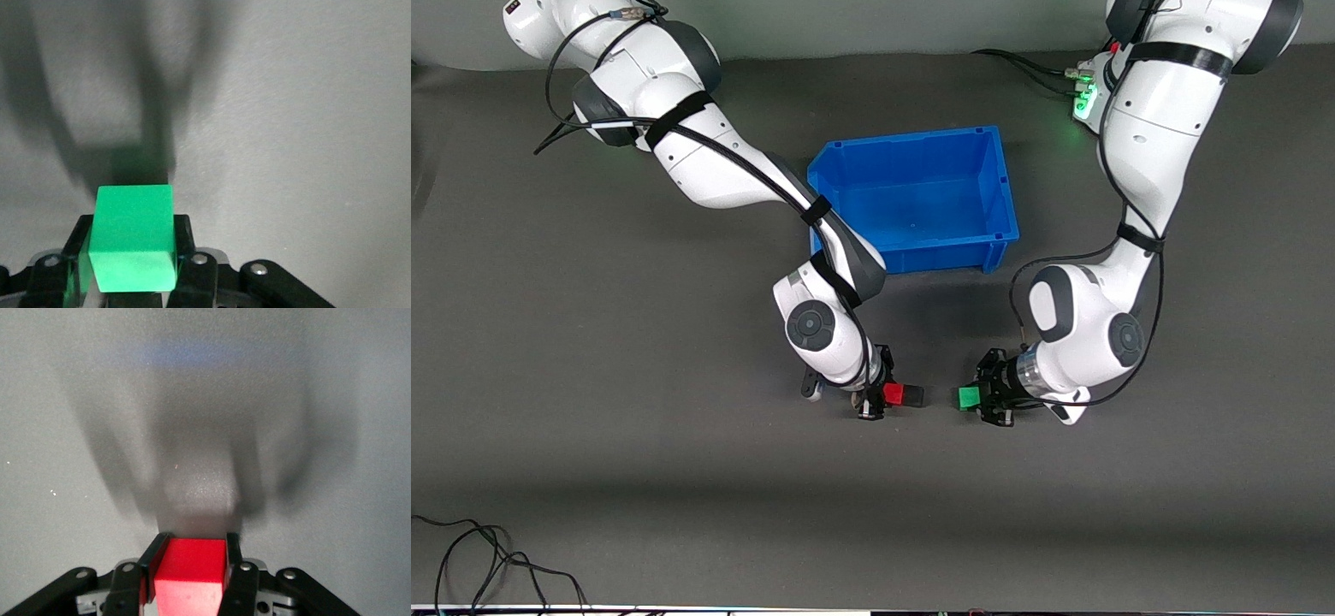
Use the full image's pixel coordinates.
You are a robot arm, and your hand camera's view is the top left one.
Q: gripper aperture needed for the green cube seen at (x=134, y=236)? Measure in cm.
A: That'd be about 3.5 cm.
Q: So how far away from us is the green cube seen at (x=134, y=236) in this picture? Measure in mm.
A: 140 mm or so.
